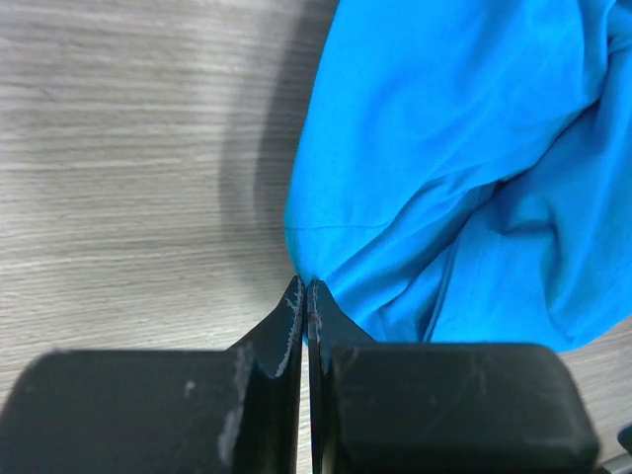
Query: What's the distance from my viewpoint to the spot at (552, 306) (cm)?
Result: roughly 20 centimetres
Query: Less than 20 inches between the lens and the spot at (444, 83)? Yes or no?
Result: yes
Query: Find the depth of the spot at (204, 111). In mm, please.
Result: roughly 154 millimetres
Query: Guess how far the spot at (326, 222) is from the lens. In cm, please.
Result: roughly 16 centimetres
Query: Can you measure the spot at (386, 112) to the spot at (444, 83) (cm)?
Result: roughly 3 centimetres
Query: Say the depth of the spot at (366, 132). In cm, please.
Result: roughly 17 centimetres
